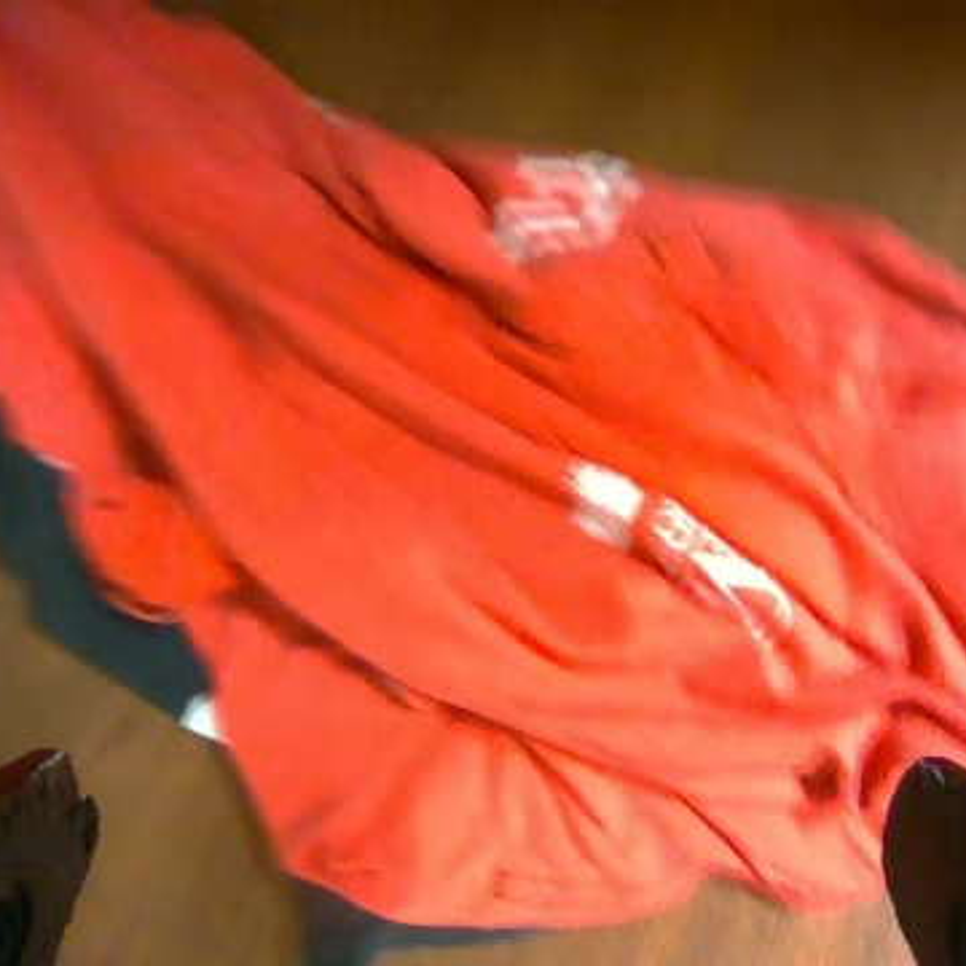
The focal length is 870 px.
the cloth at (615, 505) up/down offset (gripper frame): 4.7 centimeters down
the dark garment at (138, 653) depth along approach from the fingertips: 17.1 centimeters
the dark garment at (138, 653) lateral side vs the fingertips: left
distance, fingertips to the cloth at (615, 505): 18.0 centimeters
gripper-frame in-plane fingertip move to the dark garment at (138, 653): 11.9 centimeters to the left; 10.5 centimeters down
